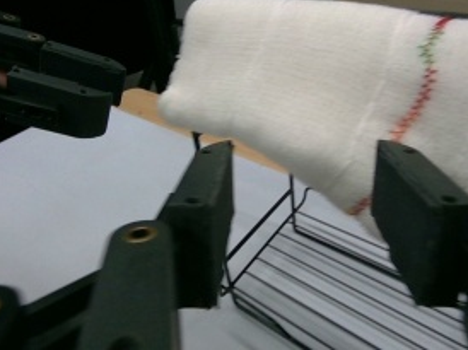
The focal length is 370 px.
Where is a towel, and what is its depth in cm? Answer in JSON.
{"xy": [310, 77], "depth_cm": 14.4}
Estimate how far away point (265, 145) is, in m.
0.15
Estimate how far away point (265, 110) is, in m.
0.15
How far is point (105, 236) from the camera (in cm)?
42.5
